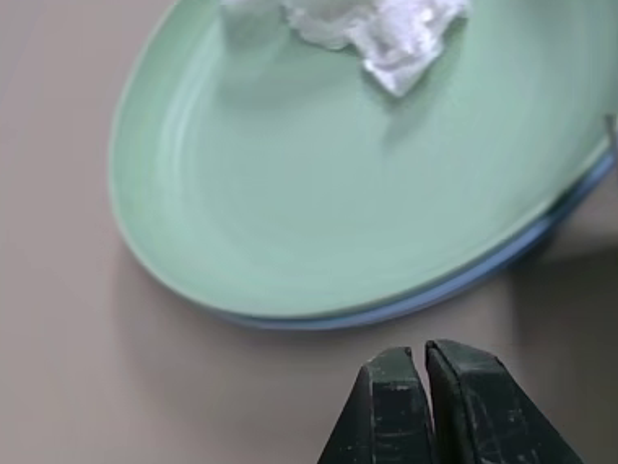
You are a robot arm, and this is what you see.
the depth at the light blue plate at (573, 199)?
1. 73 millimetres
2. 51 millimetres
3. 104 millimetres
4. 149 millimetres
4
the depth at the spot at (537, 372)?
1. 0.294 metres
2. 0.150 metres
2
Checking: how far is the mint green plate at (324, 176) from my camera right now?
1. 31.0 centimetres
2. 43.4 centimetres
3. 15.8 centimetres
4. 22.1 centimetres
4
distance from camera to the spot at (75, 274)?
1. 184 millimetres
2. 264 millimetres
2
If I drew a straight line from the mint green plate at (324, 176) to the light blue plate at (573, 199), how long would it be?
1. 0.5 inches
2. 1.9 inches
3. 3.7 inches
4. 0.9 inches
3
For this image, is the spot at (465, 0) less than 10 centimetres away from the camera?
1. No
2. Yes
1
